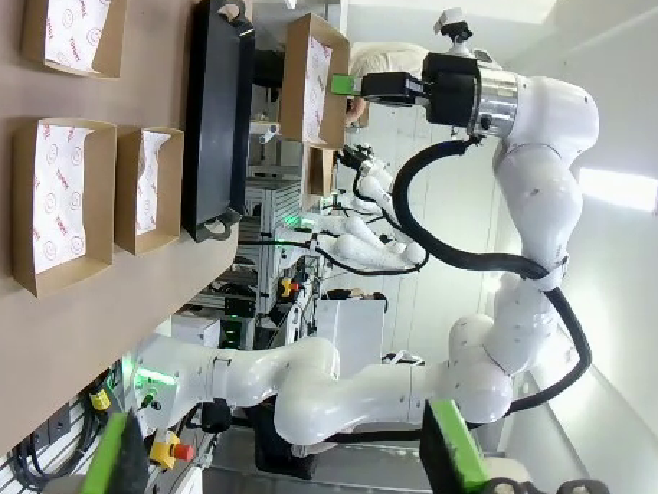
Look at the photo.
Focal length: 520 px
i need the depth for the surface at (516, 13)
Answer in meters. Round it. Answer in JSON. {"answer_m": 4.20}
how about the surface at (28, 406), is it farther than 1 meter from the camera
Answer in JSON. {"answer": false}
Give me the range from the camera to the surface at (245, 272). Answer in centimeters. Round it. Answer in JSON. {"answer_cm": 265}
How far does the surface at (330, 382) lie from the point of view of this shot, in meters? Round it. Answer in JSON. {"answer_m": 0.93}
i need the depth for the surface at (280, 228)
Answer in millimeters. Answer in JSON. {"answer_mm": 2677}
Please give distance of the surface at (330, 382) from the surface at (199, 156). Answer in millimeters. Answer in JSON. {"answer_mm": 468}
